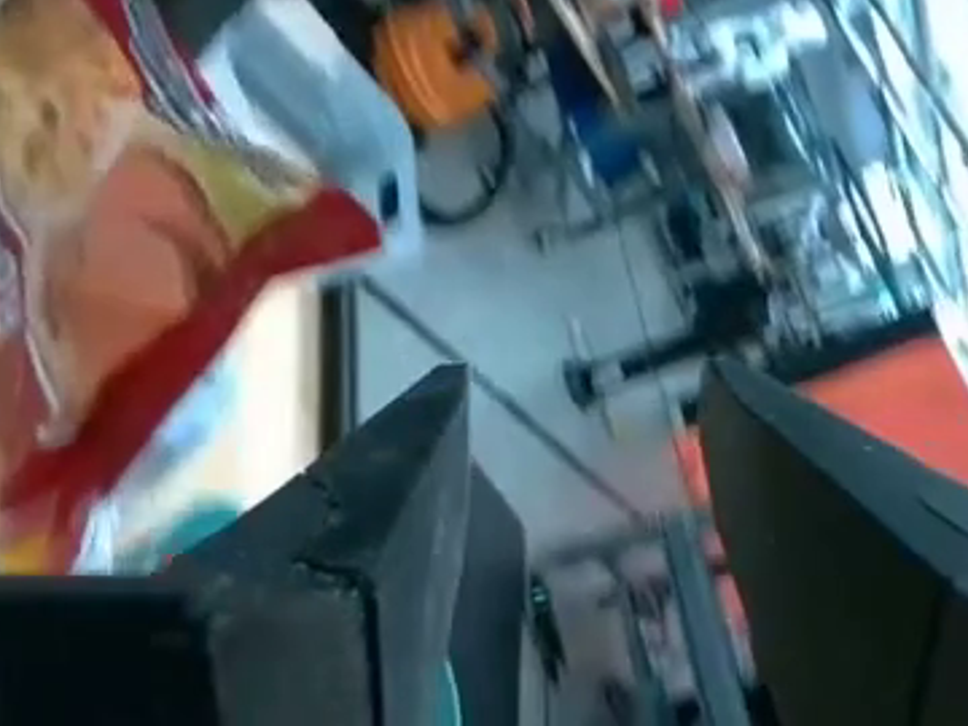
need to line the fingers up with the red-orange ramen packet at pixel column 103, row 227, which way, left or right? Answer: Left.
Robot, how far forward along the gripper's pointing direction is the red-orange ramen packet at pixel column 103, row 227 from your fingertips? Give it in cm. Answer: ~2.7 centimeters.
